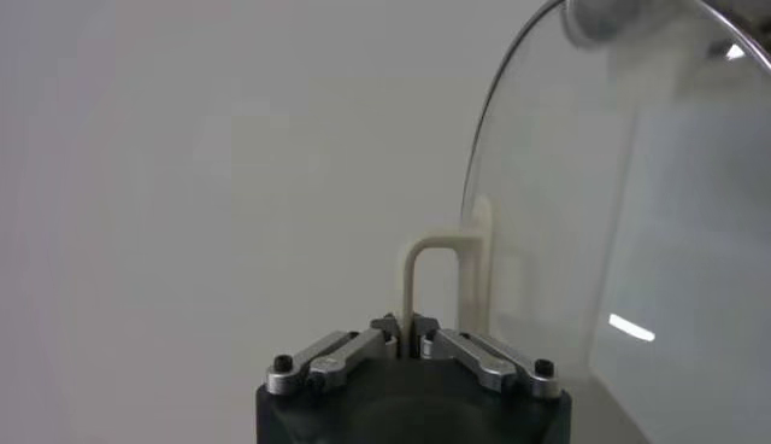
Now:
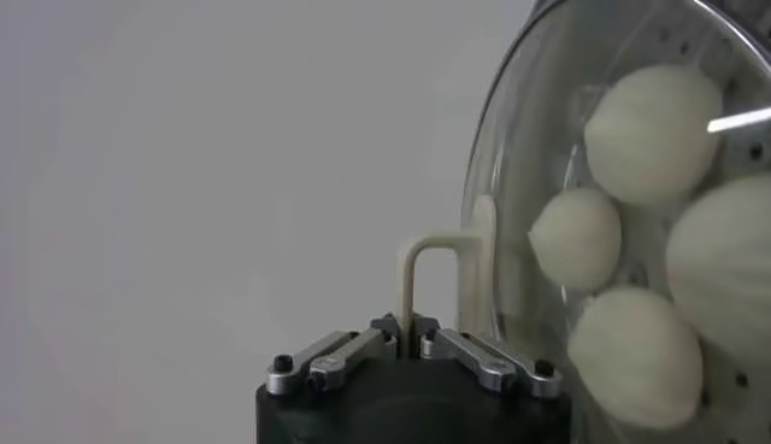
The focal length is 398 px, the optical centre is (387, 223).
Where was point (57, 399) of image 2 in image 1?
[159, 165]
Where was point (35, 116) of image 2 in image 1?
out of view
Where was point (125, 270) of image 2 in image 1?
[208, 47]
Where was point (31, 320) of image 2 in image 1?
[132, 93]
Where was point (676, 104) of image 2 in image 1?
out of view
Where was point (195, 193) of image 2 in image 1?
out of view
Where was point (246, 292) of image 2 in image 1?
[317, 69]
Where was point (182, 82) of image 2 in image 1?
out of view
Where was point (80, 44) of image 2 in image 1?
out of view
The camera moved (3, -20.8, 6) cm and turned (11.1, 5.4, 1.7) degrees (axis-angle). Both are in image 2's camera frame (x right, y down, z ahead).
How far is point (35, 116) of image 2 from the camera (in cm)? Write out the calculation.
Same point in image 1: out of view, so can't triangulate
Depth ≈ 54.5 cm
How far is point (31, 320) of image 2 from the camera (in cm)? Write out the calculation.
Same point in image 1: (132, 93)
Lens distortion: small
Corrected for the turn = (132, 93) rotated by (-11.1, -5.4, -1.7) degrees = (85, 177)
Shift in y = 177 - 320 = -143 px
Pixels from centre = 177 - 223 = -46 px
Depth = (focal length * move down - pixels from centre * move ahead) / shift = (398 * (-20.8) - (-46) * 6) / (-143) = (-8278.4 - (-276)) / (-143) = -8002.4 / (-143) = 56.0 cm
